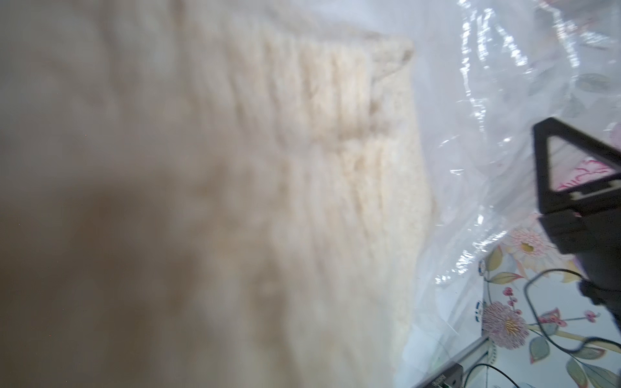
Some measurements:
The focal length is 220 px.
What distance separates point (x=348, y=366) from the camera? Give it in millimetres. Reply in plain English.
Along the camera's viewing axis, point (x=348, y=366) is 152mm out.
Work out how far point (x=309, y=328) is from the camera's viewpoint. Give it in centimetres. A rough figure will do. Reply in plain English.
The distance from the camera to point (x=309, y=328) is 12cm.
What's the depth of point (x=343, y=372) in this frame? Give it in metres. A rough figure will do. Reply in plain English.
The range from the camera to point (x=343, y=372) is 0.15m.
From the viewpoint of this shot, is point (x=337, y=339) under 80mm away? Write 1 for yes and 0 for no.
0
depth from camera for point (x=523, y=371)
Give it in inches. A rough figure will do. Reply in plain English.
Point (x=523, y=371) lies at roughly 19in from the camera.
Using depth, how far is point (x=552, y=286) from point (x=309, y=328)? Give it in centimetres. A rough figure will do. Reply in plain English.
The 3D distance between point (x=552, y=286) and point (x=309, y=328) comes to 64cm.
